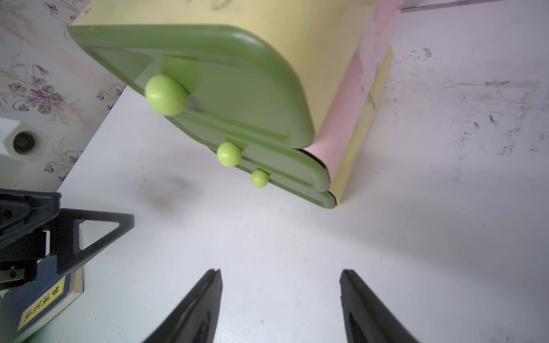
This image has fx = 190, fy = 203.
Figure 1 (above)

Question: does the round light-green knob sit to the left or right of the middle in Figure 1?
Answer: Left.

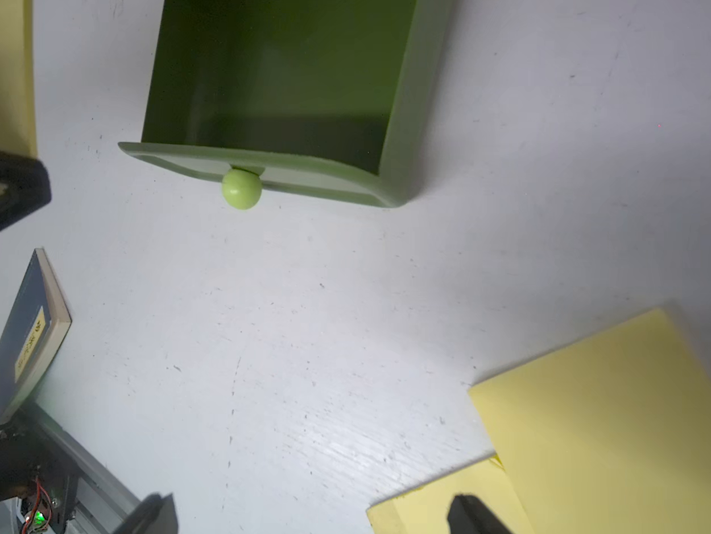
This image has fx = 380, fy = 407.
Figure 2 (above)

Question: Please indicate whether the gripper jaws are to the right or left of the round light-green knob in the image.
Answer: Right.

